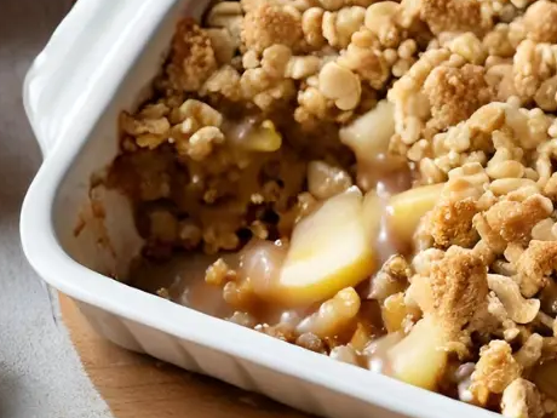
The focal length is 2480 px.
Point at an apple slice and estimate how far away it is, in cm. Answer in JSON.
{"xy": [327, 251], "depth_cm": 71.5}
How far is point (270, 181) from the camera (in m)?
0.747
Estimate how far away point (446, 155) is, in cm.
71.4
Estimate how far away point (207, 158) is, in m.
0.733
